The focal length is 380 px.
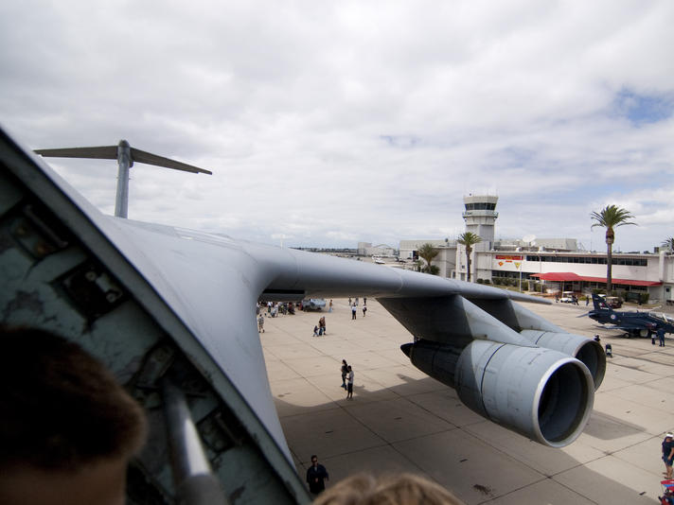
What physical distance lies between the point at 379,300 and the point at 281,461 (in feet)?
21.9

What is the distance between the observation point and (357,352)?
57.5ft

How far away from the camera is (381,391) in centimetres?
1218

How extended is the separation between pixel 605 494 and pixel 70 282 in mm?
9243

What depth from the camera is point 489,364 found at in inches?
242

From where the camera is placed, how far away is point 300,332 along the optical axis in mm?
21977

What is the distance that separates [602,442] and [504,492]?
412cm

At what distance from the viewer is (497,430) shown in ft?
31.5

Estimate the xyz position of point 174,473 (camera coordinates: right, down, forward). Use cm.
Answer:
(-56, 76, 134)

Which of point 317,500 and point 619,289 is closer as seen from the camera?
point 317,500

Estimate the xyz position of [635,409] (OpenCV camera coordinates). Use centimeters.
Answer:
(905, 478, 1131)

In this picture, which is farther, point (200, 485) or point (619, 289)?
point (619, 289)

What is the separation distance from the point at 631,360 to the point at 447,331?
50.0 feet

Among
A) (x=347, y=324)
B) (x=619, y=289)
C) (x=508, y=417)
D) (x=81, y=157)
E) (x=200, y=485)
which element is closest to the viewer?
(x=200, y=485)

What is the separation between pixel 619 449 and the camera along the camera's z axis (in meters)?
8.82

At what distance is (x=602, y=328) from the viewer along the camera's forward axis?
25.5 m

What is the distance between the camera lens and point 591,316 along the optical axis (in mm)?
24383

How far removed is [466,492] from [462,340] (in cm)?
272

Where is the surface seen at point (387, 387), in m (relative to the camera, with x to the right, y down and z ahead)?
(1.70, 4.49, 12.68)

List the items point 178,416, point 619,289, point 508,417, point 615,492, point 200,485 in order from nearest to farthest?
point 200,485 < point 178,416 < point 508,417 < point 615,492 < point 619,289

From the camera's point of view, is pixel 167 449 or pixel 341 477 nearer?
pixel 167 449

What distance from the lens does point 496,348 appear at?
6359 mm

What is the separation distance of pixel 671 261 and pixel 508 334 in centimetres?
4828
